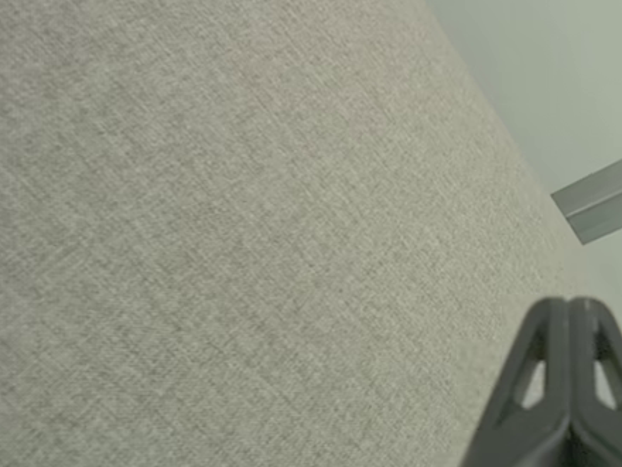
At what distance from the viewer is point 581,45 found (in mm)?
674

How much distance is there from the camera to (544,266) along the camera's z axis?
0.368 m

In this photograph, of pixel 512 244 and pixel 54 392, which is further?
pixel 512 244

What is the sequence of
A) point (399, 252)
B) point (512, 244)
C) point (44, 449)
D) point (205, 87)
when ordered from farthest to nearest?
point (512, 244) > point (399, 252) > point (205, 87) > point (44, 449)

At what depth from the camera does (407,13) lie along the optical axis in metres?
0.390

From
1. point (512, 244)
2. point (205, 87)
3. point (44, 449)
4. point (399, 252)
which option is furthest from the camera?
point (512, 244)

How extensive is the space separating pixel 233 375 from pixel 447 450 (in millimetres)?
87

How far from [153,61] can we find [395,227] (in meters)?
0.102

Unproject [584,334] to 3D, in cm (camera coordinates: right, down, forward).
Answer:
(3.4, 1.3, 8.4)

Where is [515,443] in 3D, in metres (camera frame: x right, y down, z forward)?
(0.021, 0.022, 0.070)

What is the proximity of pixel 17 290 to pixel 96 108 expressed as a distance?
0.060 meters

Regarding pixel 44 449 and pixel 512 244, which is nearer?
pixel 44 449

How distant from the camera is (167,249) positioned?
211 mm

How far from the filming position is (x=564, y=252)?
405 mm

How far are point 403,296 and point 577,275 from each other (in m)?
0.180

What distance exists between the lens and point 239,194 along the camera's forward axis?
0.776 feet

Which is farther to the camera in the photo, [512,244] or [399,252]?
[512,244]

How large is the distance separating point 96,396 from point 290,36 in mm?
167

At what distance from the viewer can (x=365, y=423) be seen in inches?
8.95

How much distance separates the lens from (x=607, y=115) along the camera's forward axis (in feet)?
2.280

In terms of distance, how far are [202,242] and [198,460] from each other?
2.47 inches

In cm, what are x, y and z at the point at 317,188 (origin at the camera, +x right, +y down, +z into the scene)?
(0.3, -1.6, 26.2)

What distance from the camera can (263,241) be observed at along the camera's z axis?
0.235 metres
